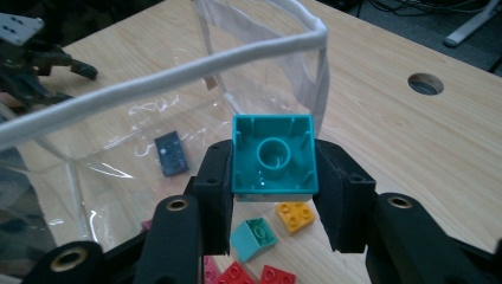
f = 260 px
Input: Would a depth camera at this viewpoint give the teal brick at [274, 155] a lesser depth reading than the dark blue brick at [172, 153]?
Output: Yes.
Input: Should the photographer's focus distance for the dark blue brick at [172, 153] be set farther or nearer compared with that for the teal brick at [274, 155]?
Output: Farther.
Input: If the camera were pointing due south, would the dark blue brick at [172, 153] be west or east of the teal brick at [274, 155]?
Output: East.
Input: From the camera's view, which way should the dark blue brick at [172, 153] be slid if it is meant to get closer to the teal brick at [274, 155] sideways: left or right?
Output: Right.
